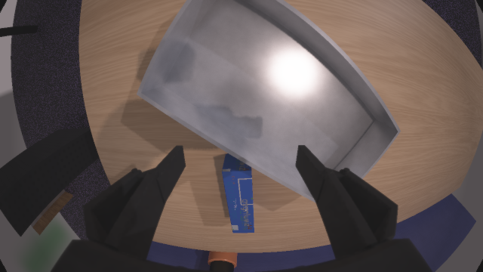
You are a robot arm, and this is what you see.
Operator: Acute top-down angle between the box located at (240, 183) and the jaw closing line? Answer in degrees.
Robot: 86
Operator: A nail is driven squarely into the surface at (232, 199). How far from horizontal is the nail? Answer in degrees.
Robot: 90
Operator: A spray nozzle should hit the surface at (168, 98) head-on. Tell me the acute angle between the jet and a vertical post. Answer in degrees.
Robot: 90
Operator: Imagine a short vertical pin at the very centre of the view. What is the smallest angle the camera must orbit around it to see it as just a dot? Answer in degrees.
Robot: 23
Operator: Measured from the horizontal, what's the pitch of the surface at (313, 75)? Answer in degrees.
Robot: 0
